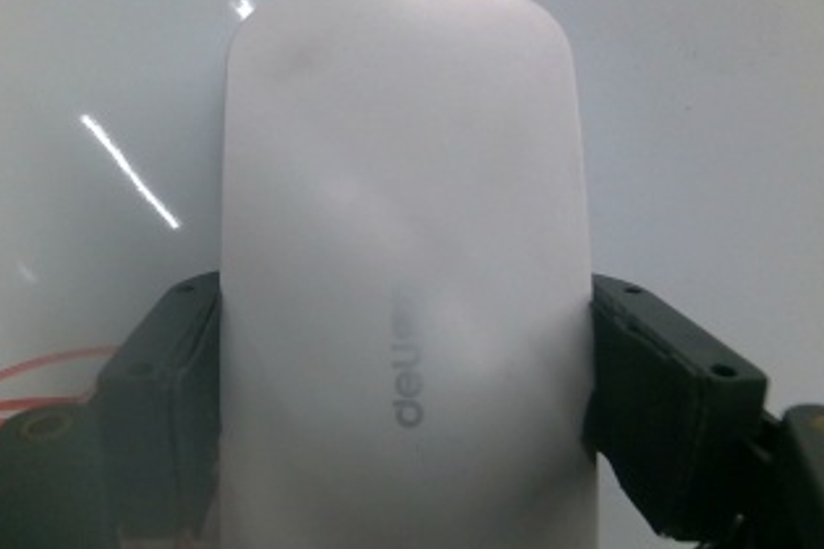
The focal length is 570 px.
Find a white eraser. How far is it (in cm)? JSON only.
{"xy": [409, 477], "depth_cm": 8.5}
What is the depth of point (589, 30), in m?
0.131
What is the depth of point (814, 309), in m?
0.126
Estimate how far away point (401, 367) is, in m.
0.087
